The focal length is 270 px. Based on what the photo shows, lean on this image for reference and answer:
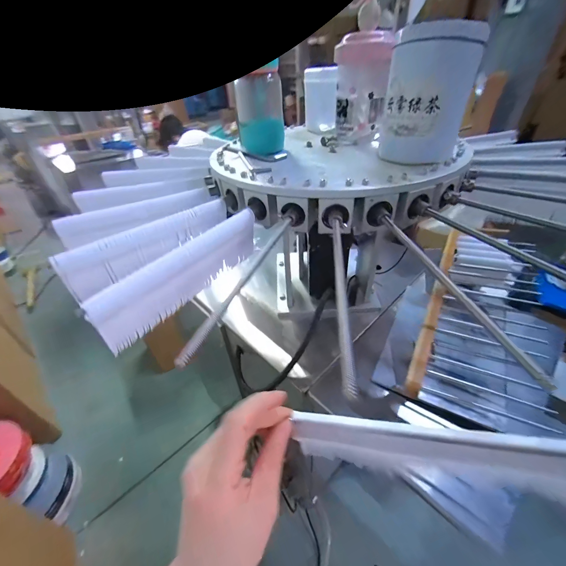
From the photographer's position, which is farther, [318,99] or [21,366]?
[21,366]

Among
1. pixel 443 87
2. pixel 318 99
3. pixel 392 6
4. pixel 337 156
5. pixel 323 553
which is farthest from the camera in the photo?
pixel 323 553

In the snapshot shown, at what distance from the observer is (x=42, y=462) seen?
1.115 m

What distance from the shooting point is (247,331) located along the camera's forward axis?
562 mm

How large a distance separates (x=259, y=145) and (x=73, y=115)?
1.943 m

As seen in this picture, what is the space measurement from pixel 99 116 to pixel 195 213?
8.308ft

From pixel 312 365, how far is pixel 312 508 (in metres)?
0.928

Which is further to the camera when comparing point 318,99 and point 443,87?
point 318,99

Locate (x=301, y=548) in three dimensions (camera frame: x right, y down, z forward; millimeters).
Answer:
(70, 999, 1016)

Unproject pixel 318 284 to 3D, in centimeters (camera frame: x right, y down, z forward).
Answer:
(8.4, 0.4, 64.3)

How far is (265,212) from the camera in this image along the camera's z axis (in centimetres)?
35.6

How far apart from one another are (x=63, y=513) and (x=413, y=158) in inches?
67.86

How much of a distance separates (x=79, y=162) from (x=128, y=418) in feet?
5.122

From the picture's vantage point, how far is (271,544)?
3.324 feet

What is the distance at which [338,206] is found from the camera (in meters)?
0.319

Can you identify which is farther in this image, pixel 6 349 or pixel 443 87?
pixel 6 349

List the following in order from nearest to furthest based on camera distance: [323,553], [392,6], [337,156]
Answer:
[337,156] → [392,6] → [323,553]

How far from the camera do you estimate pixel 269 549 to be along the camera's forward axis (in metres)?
1.005

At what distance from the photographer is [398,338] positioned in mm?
538

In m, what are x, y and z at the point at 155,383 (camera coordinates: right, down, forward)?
(-0.729, 0.574, 1.545)

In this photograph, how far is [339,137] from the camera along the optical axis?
48.1 cm

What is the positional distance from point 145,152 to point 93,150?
496 millimetres

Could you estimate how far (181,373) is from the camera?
5.290 feet
